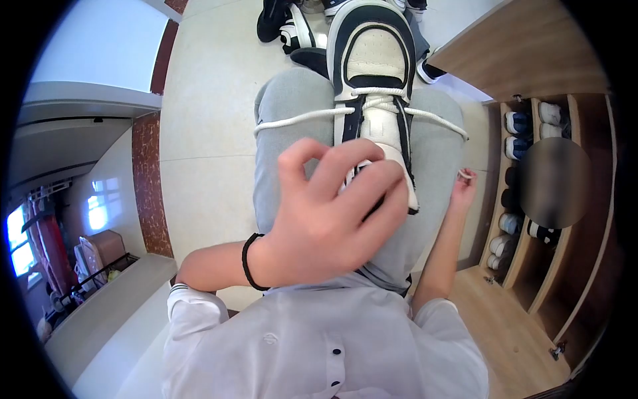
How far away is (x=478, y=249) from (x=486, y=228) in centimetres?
10.7

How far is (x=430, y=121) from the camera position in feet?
0.64

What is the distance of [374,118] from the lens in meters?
0.17

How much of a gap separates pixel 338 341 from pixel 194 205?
2.779 feet

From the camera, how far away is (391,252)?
0.30 metres

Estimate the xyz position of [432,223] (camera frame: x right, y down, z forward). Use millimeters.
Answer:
(168, 34, 271)

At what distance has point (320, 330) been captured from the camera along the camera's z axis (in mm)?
244

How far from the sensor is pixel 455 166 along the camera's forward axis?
22.2 cm

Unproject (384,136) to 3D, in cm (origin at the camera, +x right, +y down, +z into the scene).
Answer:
(5.7, -5.6, 16.8)

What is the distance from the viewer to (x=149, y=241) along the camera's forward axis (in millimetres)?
882

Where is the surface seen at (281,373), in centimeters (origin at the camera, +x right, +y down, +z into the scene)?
(-4.3, 19.2, 16.6)

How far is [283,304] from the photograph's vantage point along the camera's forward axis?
11.55 inches

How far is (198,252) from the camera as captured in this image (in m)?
0.27

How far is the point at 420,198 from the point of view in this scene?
239mm

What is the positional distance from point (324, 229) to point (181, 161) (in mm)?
905

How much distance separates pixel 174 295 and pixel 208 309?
0.06 metres
